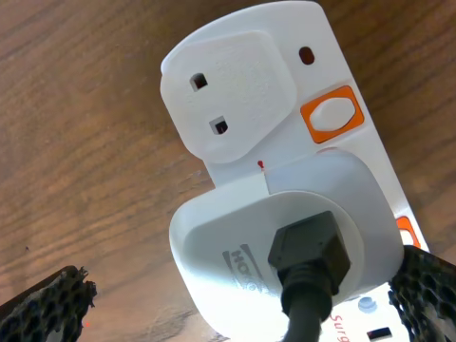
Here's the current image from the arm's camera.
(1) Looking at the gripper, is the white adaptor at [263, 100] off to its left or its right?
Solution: Right
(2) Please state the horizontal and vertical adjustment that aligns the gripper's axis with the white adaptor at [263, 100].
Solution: 1.3 centimetres to the right, then 4.7 centimetres up
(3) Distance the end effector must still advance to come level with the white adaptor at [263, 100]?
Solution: 4.2 centimetres
